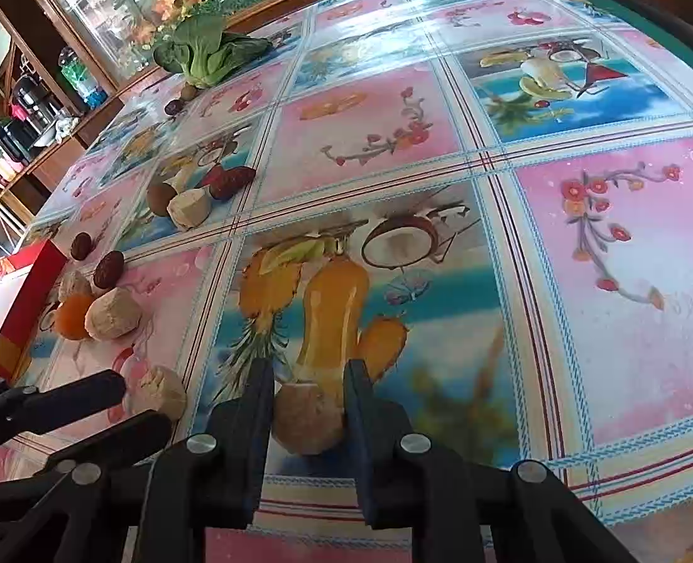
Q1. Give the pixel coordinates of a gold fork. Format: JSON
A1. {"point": null}

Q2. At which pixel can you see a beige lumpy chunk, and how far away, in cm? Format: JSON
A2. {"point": [310, 420], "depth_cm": 10.6}

